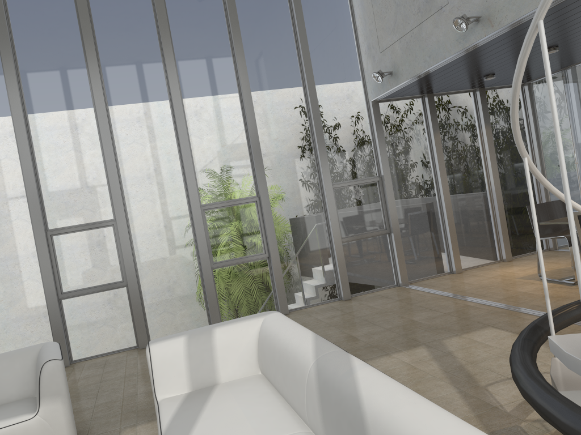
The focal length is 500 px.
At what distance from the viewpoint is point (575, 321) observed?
2512 millimetres

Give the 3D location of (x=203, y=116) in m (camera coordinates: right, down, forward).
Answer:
(-1.13, -1.31, 6.56)

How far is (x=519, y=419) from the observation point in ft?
9.47

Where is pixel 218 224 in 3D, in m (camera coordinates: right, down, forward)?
(-0.95, 0.09, 6.58)

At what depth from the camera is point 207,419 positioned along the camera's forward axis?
268 centimetres

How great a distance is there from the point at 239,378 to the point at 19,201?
13.4ft

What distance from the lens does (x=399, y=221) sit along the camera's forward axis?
24.1 feet

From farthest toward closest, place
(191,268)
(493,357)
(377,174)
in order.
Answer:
(377,174)
(191,268)
(493,357)

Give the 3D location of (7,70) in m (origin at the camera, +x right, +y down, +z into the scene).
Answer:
(-3.27, -1.70, 5.80)

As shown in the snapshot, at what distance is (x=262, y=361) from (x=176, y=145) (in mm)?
3960

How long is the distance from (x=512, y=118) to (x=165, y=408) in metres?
2.42

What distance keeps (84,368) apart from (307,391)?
166 inches

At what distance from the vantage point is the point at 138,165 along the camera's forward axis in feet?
20.7

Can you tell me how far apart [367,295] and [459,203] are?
2065 mm

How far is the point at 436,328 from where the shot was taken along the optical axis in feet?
16.2

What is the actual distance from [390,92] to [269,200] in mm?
2154

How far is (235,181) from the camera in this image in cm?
666

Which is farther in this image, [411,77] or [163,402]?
[411,77]

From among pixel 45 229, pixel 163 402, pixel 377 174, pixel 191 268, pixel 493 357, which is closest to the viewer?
pixel 163 402

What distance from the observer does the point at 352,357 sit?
2.28 m

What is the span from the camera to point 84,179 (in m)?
6.12
